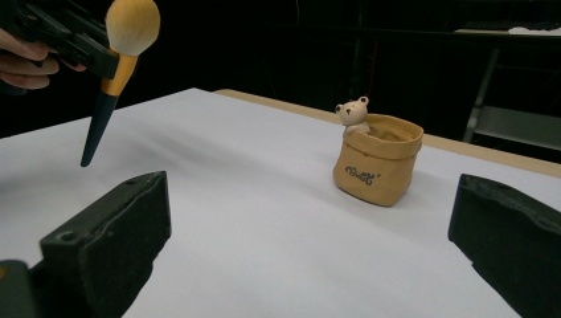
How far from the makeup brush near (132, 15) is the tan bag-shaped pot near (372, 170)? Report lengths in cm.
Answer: 25.6 cm
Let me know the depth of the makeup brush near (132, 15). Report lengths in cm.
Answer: 23.8 cm
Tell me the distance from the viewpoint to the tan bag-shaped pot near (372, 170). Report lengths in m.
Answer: 0.287 m
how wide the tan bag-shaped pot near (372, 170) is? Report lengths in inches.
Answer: 2.9 in
